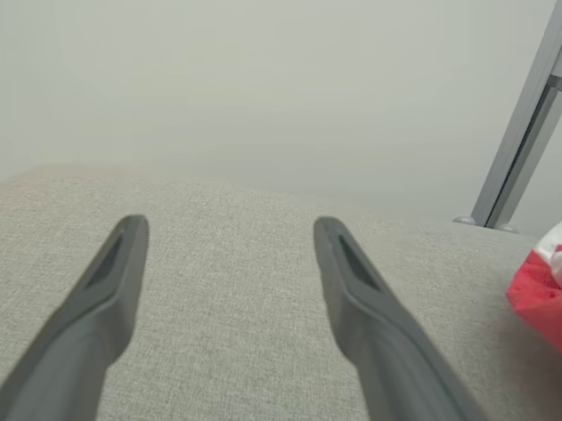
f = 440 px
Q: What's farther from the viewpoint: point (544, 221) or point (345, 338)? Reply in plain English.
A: Of point (544, 221) and point (345, 338), the one farther from the camera is point (544, 221).
